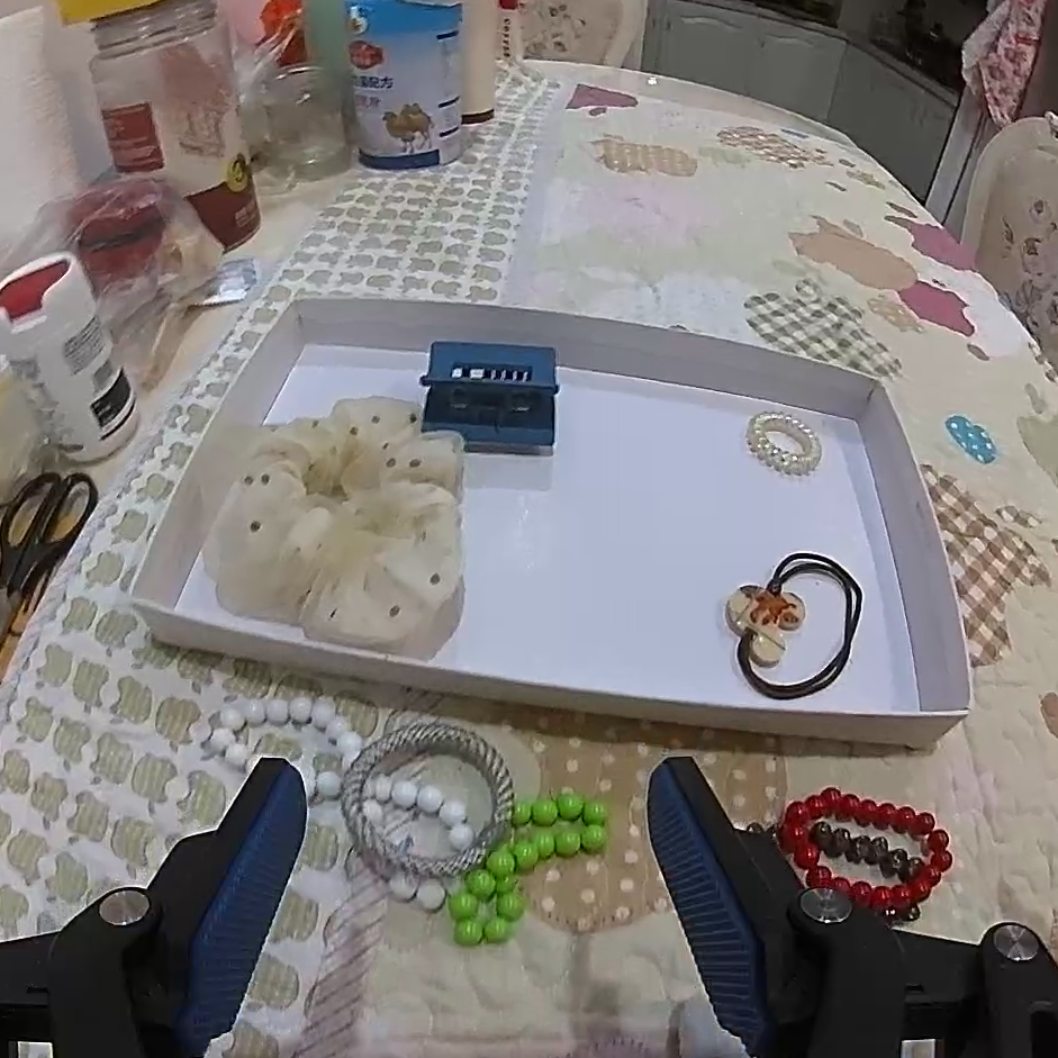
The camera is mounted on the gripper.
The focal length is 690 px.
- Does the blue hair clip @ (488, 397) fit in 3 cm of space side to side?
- No
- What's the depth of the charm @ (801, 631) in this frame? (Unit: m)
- It's about 0.275 m away.
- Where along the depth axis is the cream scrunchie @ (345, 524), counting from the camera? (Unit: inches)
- The cream scrunchie @ (345, 524) sits about 10.7 in away.
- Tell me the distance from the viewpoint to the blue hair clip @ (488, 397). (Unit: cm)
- Roughly 32.1 cm from the viewpoint.
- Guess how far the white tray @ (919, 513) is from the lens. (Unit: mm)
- 286 mm from the camera.
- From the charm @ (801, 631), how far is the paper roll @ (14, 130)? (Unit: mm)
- My estimate is 538 mm.
